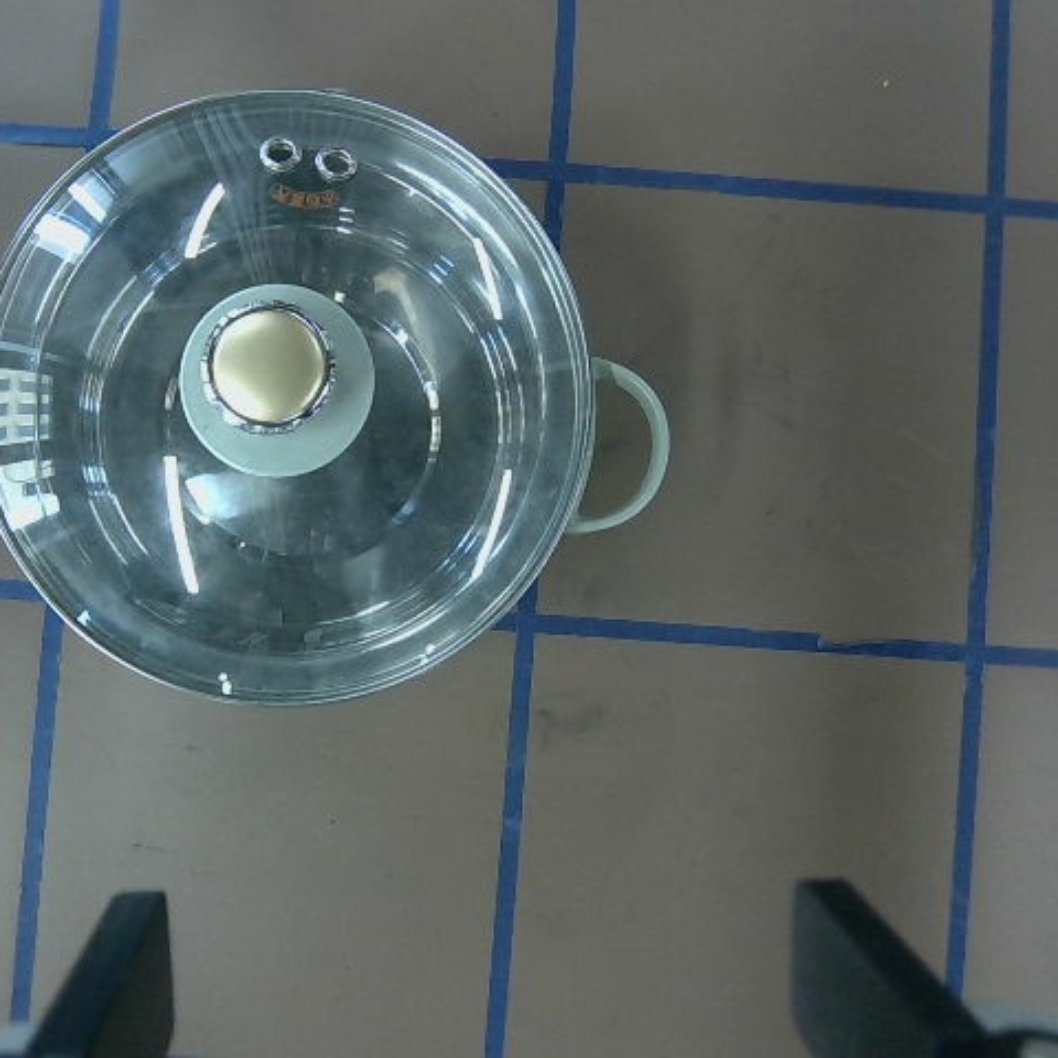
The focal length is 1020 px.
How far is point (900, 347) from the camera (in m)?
0.535
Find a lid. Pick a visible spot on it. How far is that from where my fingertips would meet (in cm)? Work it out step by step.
Where the fingertips would meet: pixel (474, 905), depth ≈ 16.0 cm
Lid: pixel (283, 391), depth ≈ 33.5 cm
Forward = object depth − fingertip depth = 33.5 − 16.0 = 17.5 cm
Right of the fingertips ≈ -5.1 cm
Down from the fingertips ≈ -10.3 cm
Distance = √(forward² + right² + down²) = √(17.5² + (-5.1)² + (-10.3)²) = 20.9 cm
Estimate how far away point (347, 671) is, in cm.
41.0
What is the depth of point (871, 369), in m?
0.535
